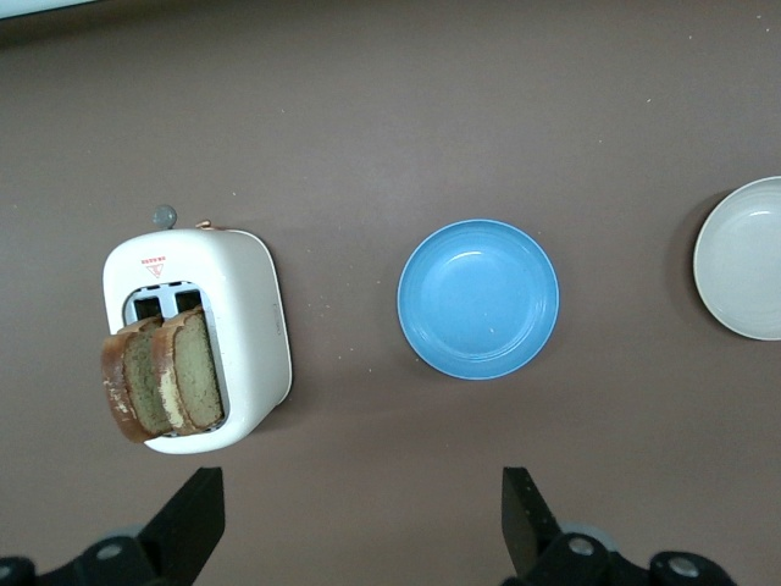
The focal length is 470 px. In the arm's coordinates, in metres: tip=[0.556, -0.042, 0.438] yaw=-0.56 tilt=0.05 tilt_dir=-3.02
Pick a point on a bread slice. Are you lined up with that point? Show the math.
Bread slice: at (126, 359)
Going straight down, the gripper lands at: (401, 306)
Offset right in the image ~ -0.227 m
Offset up in the image ~ -0.014 m
Image right, in the arm's axes = (cos(yaw), sin(yaw)) = (cos(-0.56), sin(-0.56)) = (0.847, -0.531)
Image up, in the arm's axes = (-sin(yaw), cos(yaw)) = (0.531, 0.847)
Move = offset right * image right + offset up * image up = -0.227 * (0.847, -0.531) + (-0.014) * (0.531, 0.847) = (-0.200, 0.109) m
Goal = tip + move = (0.556, -0.042) + (-0.200, 0.109) = (0.356, 0.067) m
Length of the move = sqrt((-0.200)**2 + 0.109**2) = 0.228 m
Lined up (within 0.02 m)? 0.228 >= 0.02, so no
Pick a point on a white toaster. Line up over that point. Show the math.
White toaster: at (166, 271)
Going straight down, the gripper lands at: (401, 306)
Offset right in the image ~ -0.218 m
Offset up in the image ~ 0.057 m
Image right, in the arm's axes = (cos(yaw), sin(yaw)) = (cos(-0.56), sin(-0.56)) = (0.847, -0.531)
Image up, in the arm's axes = (-sin(yaw), cos(yaw)) = (0.531, 0.847)
Move = offset right * image right + offset up * image up = -0.218 * (0.847, -0.531) + 0.057 * (0.531, 0.847) = (-0.154, 0.164) m
Goal = tip + move = (0.556, -0.042) + (-0.154, 0.164) = (0.402, 0.122) m
Length of the move = sqrt((-0.154)**2 + 0.164**2) = 0.225 m
Already lined up (within 0.02 m)? 0.225 >= 0.02, so no
